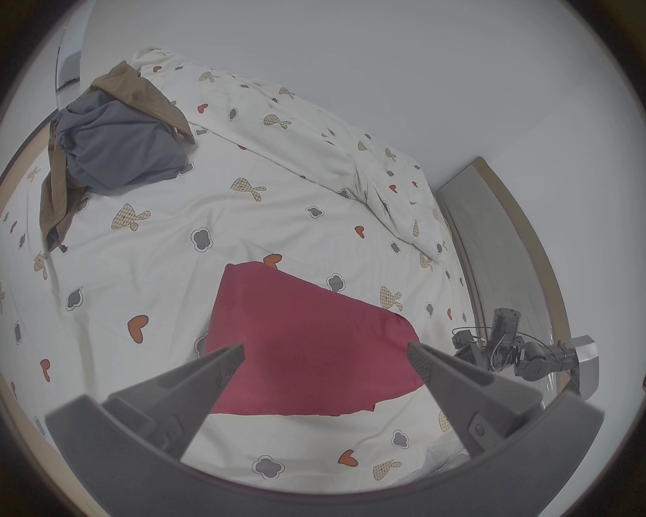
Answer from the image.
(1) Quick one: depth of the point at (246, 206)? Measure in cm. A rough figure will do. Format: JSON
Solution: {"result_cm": 35}
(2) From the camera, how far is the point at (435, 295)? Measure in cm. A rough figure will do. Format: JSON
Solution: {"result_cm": 54}
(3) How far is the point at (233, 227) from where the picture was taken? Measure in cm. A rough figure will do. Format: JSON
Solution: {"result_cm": 32}
